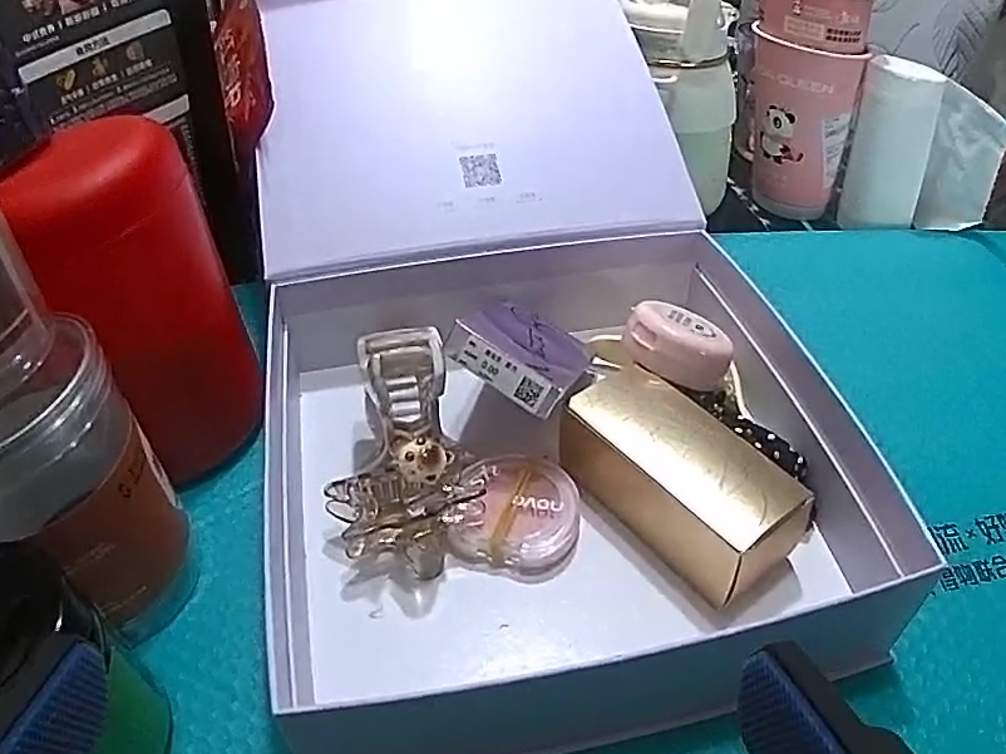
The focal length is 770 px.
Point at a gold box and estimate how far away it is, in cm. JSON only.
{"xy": [721, 518], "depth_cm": 25.5}
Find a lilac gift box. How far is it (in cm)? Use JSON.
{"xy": [471, 144], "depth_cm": 37.7}
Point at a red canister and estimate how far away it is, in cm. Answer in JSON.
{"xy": [108, 223], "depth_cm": 26.4}
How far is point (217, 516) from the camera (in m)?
0.331
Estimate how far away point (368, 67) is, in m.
0.392
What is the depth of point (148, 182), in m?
0.273
